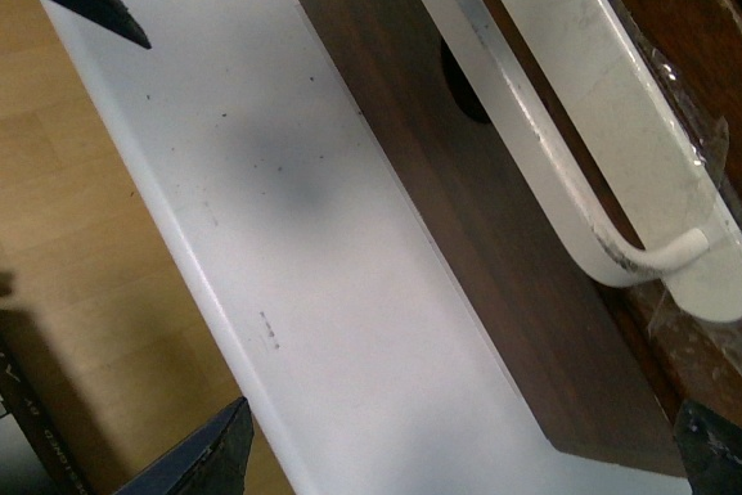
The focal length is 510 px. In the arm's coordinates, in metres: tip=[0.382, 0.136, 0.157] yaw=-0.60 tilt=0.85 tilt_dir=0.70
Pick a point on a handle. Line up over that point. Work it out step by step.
Handle: at (605, 151)
Going straight down, the gripper lands at: (322, 429)
Error right in the image ≈ 0.054 m
Error up in the image ≈ 0.077 m
Image right, in the arm's axes = (cos(yaw), sin(yaw)) = (cos(-0.60), sin(-0.60)) = (0.825, -0.565)
Image up, in the arm's axes = (-sin(yaw), cos(yaw)) = (0.565, 0.825)
Move = error right × image right + error up × image up = 0.054 × (0.825, -0.565) + 0.077 × (0.565, 0.825) = (0.088, 0.033) m
Goal = tip + move = (0.382, 0.136) + (0.088, 0.033) = (0.470, 0.169) m
Distance to move = √(0.088² + 0.033²) = 0.094 m
Lined up before moving (within 0.02 m)? 0.094 ≥ 0.02, so no
